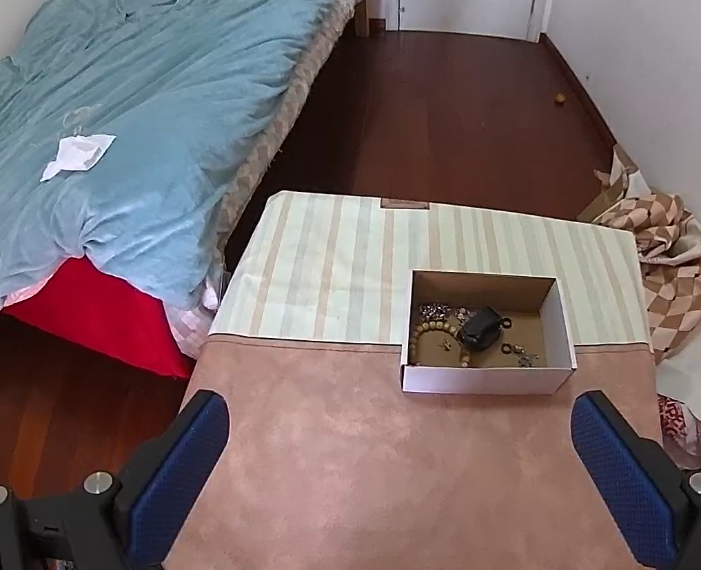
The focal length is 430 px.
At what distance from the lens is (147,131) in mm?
550

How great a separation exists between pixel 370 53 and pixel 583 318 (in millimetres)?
1984

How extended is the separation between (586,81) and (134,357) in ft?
6.624

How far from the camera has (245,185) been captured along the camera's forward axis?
0.734 metres

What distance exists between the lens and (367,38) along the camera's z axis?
7.027ft

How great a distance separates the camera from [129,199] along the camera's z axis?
499 mm

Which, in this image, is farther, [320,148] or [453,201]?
[320,148]

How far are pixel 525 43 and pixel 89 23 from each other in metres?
2.353

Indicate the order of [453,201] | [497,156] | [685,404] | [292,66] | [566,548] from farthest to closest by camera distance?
[497,156], [453,201], [292,66], [685,404], [566,548]

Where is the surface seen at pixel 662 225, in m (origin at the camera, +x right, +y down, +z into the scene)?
(0.740, -0.137, 0.801)

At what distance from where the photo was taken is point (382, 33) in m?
2.192

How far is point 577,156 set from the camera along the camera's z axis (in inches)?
55.73

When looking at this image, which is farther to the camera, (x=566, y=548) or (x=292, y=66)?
(x=292, y=66)

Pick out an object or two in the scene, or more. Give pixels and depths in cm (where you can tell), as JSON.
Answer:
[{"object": "worktop", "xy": [395, 479], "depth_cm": 40.5}, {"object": "striped cloth", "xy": [326, 286], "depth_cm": 55.9}, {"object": "cardboard box", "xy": [489, 379], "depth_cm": 41.7}, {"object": "bead bracelet", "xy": [441, 337]}]

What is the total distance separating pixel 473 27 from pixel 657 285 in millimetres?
2043

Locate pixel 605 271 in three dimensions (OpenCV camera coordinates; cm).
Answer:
(37.2, -1.7, 53.9)

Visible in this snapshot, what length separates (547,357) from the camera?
465 millimetres

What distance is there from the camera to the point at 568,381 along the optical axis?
44.8cm
